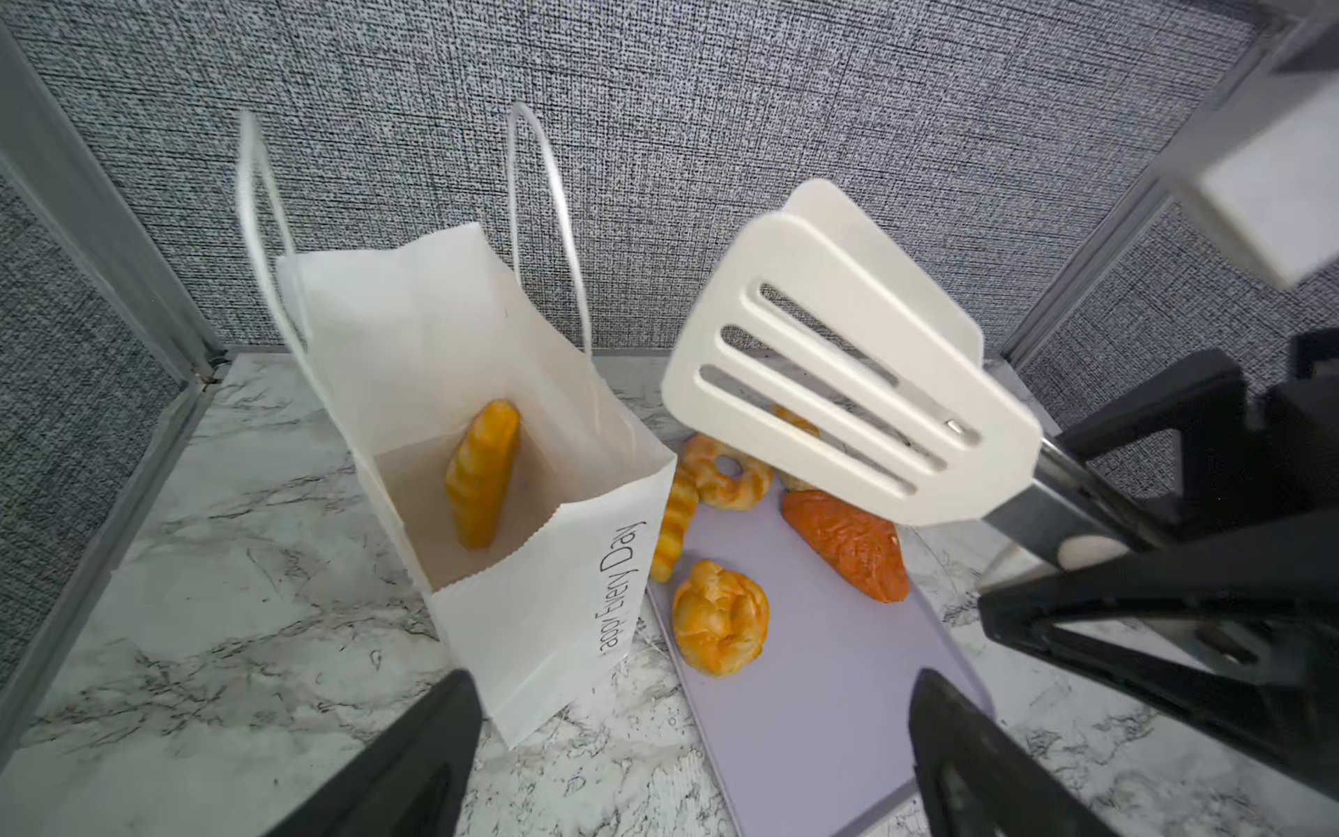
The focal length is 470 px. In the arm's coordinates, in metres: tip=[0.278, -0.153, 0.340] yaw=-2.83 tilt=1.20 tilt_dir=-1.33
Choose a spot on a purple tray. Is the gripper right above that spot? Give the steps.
Purple tray: at (802, 725)
Going straight down, the gripper lands at: (600, 824)
Gap right in the image ≈ 0.163 m
Gap up in the image ≈ 0.064 m
Image right, in the arm's axes = (cos(yaw), sin(yaw)) = (cos(-2.83), sin(-2.83)) = (-0.952, -0.307)
Image up, in the arm's axes = (-sin(yaw), cos(yaw)) = (0.307, -0.952)
Move = gap right × image right + gap up × image up = 0.163 × (-0.952, -0.307) + 0.064 × (0.307, -0.952) = (-0.136, -0.111) m
Target = tip + move = (0.278, -0.153) + (-0.136, -0.111) = (0.142, -0.264) m
Length of the move = √((-0.136)² + (-0.111)²) = 0.176 m
Lined up (within 0.02 m)? 0.176 ≥ 0.02, so no
